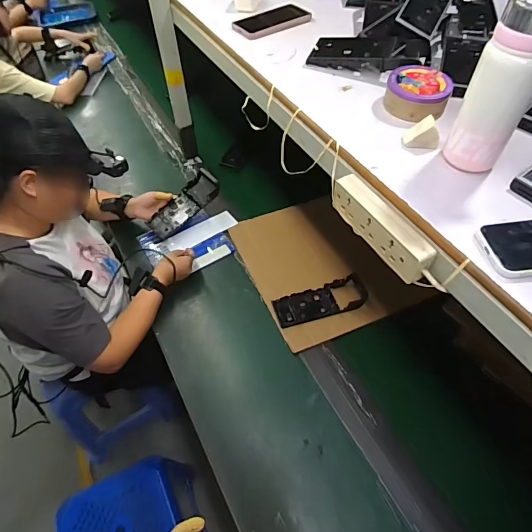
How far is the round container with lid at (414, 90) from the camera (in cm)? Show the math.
Opposite edges: (384, 94), (451, 94)
Actual size ≈ 10.5 cm
Size in the image = 451 − 384 = 67 px
Focal length ≈ 390 px
Depth = focal length × actual size ÷ size in the image = 390 × 10.5 ÷ 67 = 61.1 cm
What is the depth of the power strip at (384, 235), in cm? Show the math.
Opposite edges: (336, 180), (426, 270)
Actual size ≈ 17.1 cm
Size in the image = √((426 − 336)² + (270 − 180)²) = 127 px
Depth = focal length × actual size ÷ size in the image = 390 × 17.1 ÷ 127 = 52.5 cm
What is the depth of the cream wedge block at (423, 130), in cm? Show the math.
Opposite edges: (402, 135), (439, 135)
Actual size ≈ 5.4 cm
Size in the image = 439 − 402 = 37 px
Depth = focal length × actual size ÷ size in the image = 390 × 5.4 ÷ 37 = 56.9 cm
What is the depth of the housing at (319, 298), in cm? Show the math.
Opposite edges: (277, 317), (365, 287)
Actual size ≈ 22.1 cm
Size in the image = √((365 − 277)² + (317 − 287)²) = 93 px
Depth = focal length × actual size ÷ size in the image = 390 × 22.1 ÷ 93 = 92.7 cm
